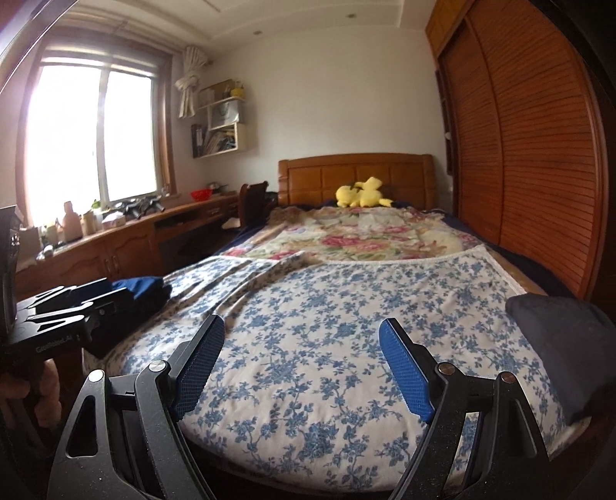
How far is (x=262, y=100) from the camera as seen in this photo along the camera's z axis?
2013 mm

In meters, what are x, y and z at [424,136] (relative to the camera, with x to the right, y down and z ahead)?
(1.130, -1.094, 1.778)

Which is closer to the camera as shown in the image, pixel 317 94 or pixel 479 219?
pixel 479 219

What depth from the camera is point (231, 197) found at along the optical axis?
7.235 ft

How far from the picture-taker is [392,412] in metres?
0.286

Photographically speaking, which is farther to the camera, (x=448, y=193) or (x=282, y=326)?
(x=448, y=193)

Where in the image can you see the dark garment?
(565, 346)

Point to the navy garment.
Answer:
(142, 289)

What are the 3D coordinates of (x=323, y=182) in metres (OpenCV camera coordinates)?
(0.193, -0.663, 2.073)

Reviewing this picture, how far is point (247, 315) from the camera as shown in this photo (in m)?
0.635

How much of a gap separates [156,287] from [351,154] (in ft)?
6.212

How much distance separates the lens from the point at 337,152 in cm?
204.6

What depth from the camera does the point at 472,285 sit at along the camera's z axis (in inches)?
23.95

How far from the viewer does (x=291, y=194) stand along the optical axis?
2166mm

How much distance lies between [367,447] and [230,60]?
3.089 metres

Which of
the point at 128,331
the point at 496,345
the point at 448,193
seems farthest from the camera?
the point at 448,193

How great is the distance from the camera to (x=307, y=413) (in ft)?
1.027

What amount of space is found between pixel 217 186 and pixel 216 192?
0.225 ft

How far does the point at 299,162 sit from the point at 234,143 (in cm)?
66.5
